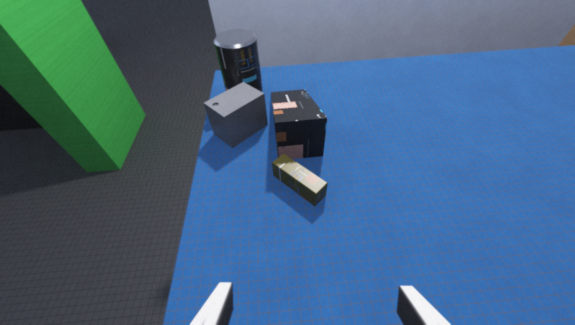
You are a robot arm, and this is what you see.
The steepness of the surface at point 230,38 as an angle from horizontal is 0°.
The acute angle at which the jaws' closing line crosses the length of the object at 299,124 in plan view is 83°.
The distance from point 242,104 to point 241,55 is 10 cm.
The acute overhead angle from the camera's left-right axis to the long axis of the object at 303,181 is 43°.
